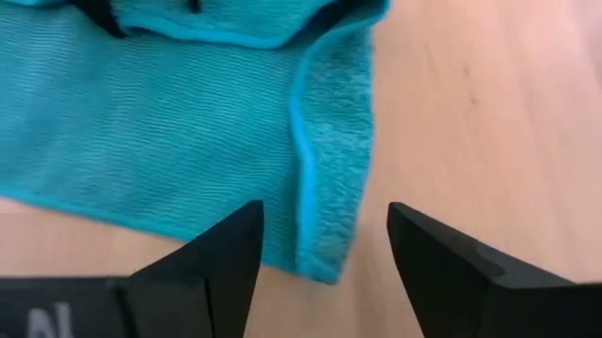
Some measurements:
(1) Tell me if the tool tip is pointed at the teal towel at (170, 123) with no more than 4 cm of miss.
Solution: no
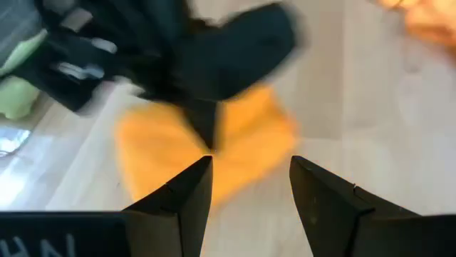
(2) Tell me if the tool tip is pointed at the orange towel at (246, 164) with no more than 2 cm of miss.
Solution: no
